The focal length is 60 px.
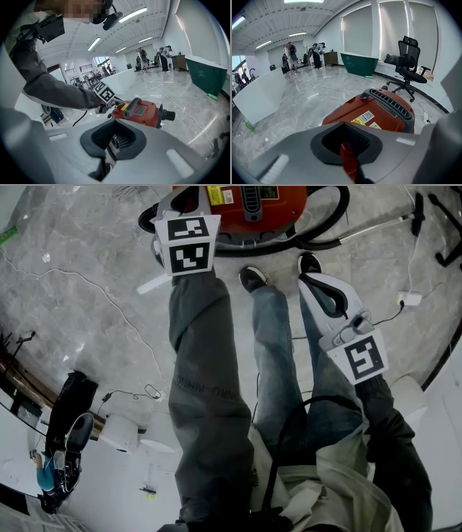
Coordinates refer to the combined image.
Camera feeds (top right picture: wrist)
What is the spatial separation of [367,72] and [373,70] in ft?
0.766

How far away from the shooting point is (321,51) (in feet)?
7.514

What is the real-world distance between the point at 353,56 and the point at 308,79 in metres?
1.431

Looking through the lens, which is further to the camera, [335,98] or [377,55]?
[377,55]

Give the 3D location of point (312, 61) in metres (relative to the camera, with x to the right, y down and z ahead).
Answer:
(-3.122, -2.836, 4.531)

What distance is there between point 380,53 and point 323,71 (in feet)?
7.257

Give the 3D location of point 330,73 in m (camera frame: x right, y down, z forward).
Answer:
(-0.564, -0.654, 1.917)

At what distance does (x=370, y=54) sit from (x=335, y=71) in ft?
4.755

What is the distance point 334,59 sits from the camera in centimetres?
290.7

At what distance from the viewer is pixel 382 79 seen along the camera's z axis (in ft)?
4.928

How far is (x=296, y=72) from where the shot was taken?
2596 mm

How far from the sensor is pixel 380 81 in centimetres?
137.6

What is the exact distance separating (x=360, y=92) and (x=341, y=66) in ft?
7.581

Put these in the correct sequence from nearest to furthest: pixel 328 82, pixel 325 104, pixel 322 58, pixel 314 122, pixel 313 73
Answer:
pixel 314 122 < pixel 325 104 < pixel 328 82 < pixel 313 73 < pixel 322 58

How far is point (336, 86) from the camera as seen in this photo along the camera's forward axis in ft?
3.637

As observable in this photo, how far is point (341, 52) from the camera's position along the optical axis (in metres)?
1.728

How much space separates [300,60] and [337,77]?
563.0 cm

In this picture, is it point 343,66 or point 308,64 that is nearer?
point 343,66

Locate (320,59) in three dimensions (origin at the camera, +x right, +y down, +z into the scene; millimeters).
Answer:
(-1262, -1533, 2415)

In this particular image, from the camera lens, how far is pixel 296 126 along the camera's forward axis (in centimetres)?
43.3

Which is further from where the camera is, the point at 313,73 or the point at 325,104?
the point at 313,73

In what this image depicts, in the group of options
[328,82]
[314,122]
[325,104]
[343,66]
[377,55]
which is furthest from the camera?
[343,66]

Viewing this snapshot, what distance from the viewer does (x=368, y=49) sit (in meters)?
1.824
